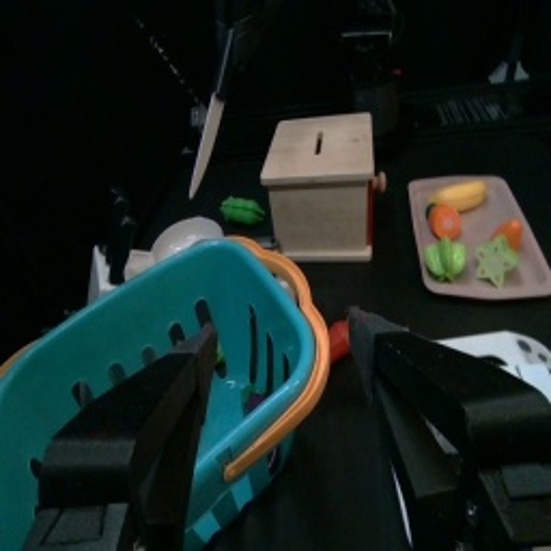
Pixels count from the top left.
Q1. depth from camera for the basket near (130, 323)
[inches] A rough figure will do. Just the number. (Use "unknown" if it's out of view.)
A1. 13

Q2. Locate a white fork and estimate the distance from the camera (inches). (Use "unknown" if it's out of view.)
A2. unknown

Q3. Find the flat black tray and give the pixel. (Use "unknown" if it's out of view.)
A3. unknown

